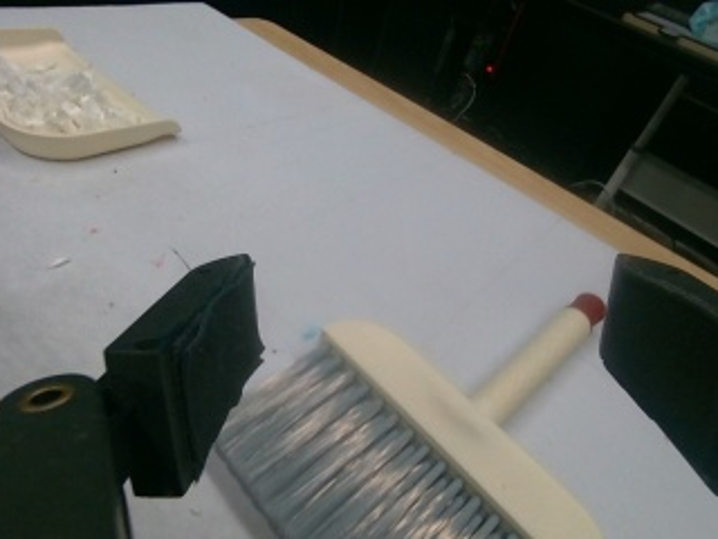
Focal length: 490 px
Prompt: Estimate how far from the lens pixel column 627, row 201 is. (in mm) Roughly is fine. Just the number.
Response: 1588

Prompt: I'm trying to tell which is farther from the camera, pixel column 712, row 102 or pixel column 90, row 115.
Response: pixel column 712, row 102

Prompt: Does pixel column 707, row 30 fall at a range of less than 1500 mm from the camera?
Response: Yes.

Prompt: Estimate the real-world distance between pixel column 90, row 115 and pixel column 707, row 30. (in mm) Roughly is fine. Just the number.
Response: 1238

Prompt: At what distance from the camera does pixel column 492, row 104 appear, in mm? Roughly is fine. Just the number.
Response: 2021

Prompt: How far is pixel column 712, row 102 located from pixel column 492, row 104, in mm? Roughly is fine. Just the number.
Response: 865

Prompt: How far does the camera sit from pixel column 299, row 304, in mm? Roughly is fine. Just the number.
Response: 280

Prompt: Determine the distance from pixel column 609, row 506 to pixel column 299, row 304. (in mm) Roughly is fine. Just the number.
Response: 188

